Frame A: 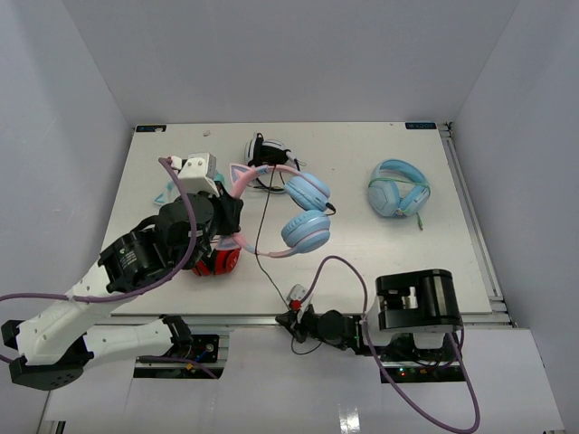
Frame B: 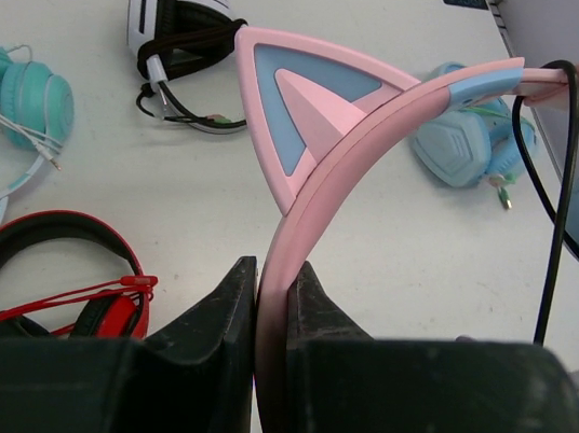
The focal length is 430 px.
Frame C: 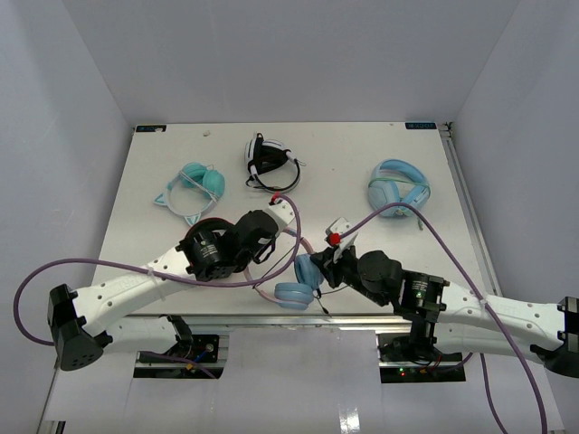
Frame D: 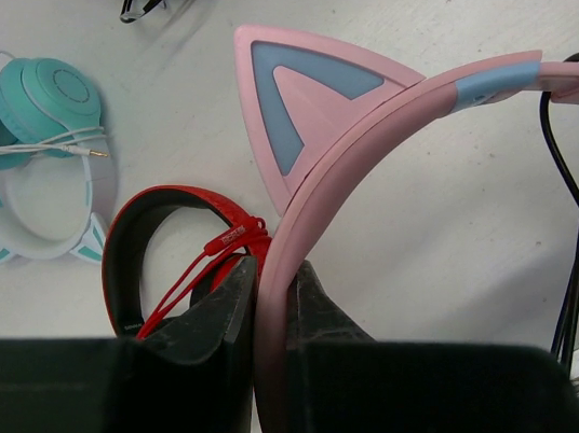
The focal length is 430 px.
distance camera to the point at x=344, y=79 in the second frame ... 11.9 cm.
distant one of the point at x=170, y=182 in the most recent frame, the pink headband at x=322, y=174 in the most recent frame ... The point at x=170, y=182 in the most recent frame.
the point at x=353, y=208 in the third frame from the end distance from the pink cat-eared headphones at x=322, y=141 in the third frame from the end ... 46.4 cm.
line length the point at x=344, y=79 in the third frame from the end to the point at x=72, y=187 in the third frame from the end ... 43.8 cm.
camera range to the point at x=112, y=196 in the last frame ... 40.0 cm.
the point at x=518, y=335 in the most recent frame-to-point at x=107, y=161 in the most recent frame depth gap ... 10.0 cm.
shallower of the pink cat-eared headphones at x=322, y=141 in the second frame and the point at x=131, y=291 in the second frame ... The pink cat-eared headphones at x=322, y=141 in the second frame.
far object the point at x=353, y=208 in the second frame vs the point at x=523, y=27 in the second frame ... The point at x=523, y=27 in the second frame.
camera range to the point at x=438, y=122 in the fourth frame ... 29.8 cm.
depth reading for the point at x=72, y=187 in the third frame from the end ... 47.2 cm.
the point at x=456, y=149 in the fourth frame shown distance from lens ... 29.4 cm.
